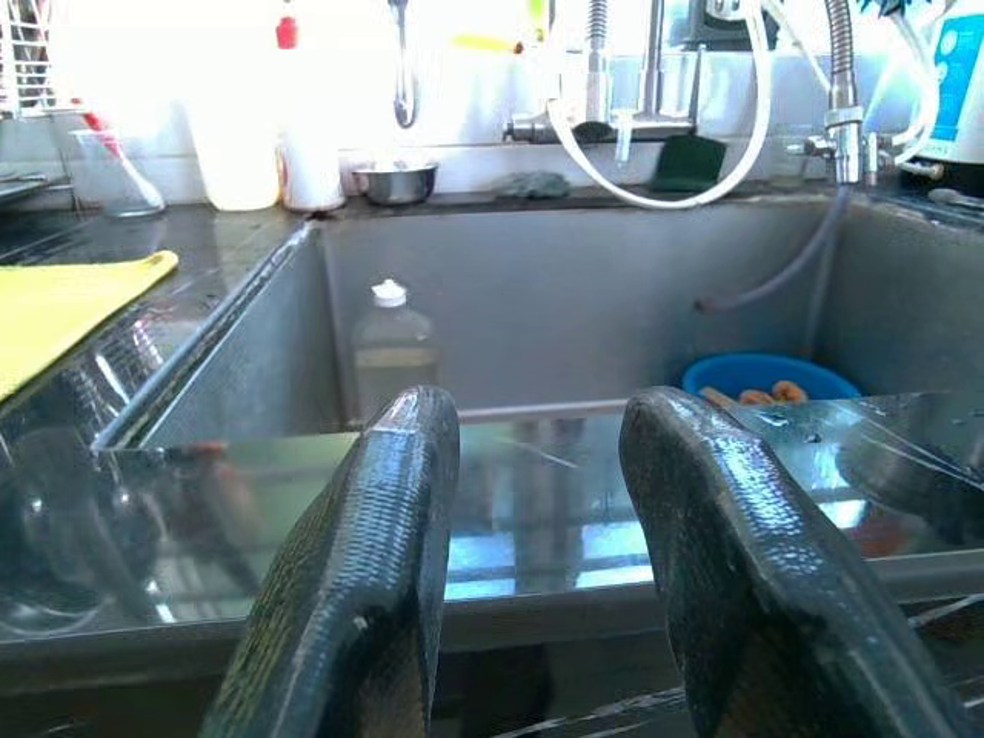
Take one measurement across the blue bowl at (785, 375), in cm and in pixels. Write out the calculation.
Actual size ≈ 14.9 cm
Opposite edges: (685, 374), (841, 377)
Size in the image = √((841 − 685)² + (377 − 374)²) = 156 px
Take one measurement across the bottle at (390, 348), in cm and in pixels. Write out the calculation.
Actual size ≈ 7.4 cm
Opposite edges: (354, 351), (433, 345)
Size in the image = √((433 − 354)² + (351 − 345)²) = 79 px
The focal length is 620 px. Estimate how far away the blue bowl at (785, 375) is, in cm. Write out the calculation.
Distance from the camera = focal length × actual size / size in the image = 620 × 14.9 / 156 = 59.2 cm
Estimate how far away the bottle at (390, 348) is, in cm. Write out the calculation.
Distance from the camera = focal length × actual size / size in the image = 620 × 7.4 / 79 = 58.1 cm
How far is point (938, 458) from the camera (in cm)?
17.7
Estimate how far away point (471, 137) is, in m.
0.618
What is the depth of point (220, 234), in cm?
48.9
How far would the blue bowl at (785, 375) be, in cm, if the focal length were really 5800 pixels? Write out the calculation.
Distance from the camera = focal length × actual size / size in the image = 5800 × 14.9 / 156 = 554.0 cm
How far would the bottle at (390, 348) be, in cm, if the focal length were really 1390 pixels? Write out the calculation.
Distance from the camera = focal length × actual size / size in the image = 1390 × 7.4 / 79 = 130.2 cm
